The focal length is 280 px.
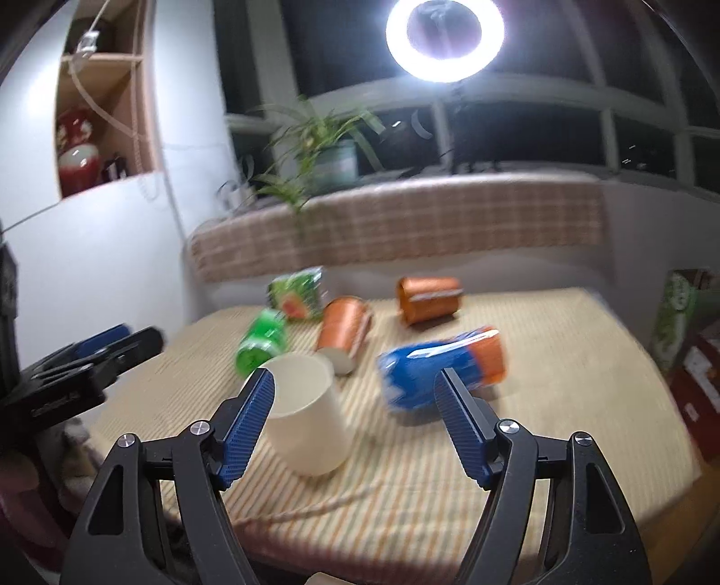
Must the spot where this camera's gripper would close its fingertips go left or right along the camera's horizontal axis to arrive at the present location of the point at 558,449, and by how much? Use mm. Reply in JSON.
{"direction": "right", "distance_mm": 63}

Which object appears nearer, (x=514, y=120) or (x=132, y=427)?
(x=132, y=427)

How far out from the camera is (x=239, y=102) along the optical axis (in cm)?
94.0

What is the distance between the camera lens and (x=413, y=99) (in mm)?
922

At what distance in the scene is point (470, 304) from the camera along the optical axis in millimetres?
419

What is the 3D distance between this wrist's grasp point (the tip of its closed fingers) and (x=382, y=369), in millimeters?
118

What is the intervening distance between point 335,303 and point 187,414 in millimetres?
257

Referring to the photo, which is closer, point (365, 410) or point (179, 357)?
point (365, 410)

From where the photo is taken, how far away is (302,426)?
0.589 ft

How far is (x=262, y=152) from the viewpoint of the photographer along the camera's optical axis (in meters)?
1.030

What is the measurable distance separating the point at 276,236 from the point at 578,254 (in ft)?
1.979

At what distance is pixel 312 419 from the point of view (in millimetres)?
181

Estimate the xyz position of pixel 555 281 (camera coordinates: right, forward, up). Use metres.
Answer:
(0.386, 0.433, 0.033)

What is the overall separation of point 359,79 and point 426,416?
128.1cm

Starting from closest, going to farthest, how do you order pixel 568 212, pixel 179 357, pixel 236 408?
pixel 236 408
pixel 568 212
pixel 179 357

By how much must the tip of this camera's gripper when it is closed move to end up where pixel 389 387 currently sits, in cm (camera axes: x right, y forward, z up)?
(3.0, 10.5, -4.2)

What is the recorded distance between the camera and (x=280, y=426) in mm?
176

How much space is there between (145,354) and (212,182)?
0.736 metres

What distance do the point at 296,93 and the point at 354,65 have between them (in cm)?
29.8

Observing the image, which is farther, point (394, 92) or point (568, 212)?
point (394, 92)

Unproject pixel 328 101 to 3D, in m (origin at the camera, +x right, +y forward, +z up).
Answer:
(-0.118, 0.993, 0.874)

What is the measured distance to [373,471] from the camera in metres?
0.206

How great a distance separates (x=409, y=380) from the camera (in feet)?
0.760

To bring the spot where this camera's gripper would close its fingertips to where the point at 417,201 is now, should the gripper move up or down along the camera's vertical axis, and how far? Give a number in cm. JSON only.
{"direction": "up", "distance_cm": 20.2}

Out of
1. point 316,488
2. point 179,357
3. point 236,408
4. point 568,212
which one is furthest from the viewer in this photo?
point 179,357

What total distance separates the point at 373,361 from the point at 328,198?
1.008 ft

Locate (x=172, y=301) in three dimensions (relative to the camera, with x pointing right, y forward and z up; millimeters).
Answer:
(-440, 565, -5)
